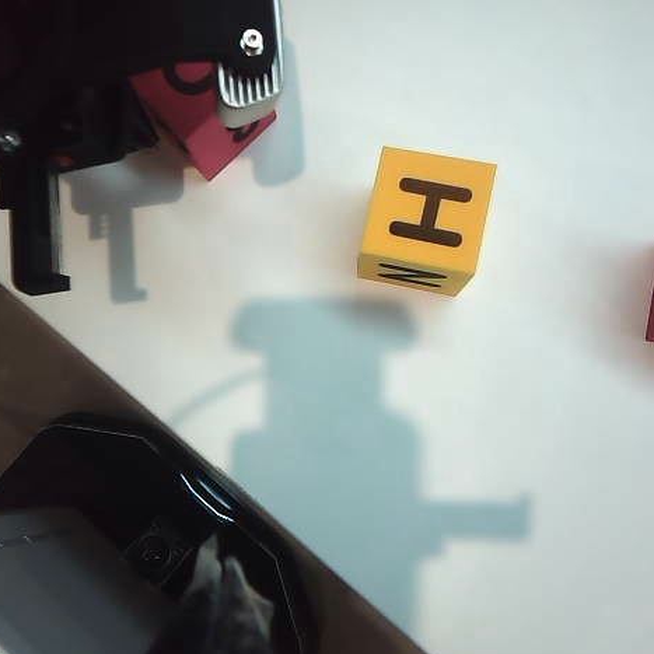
lateral correction for the H-topped yellow block ... right
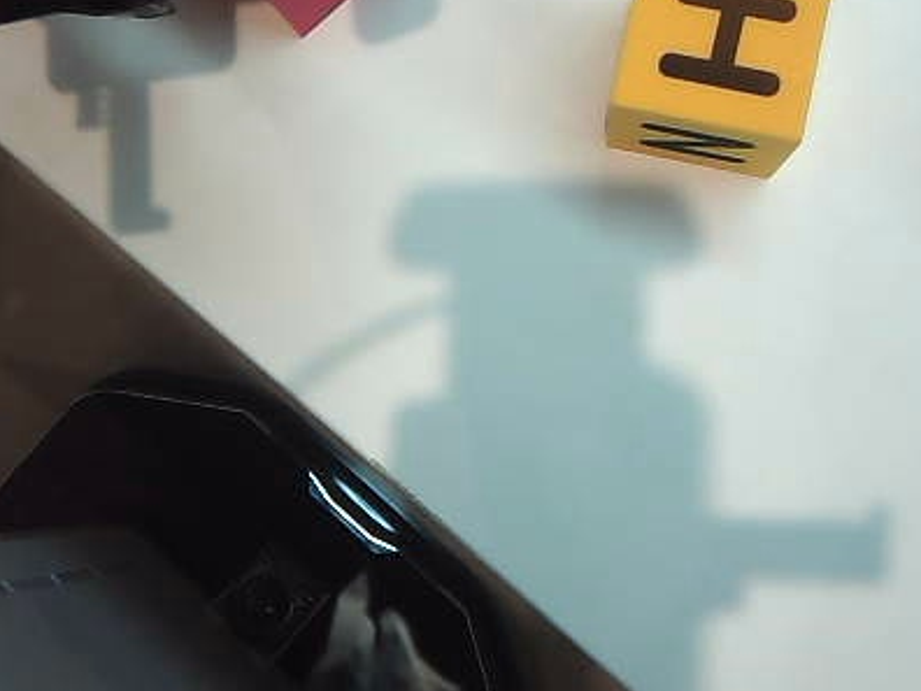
lateral correction for the H-topped yellow block ... right
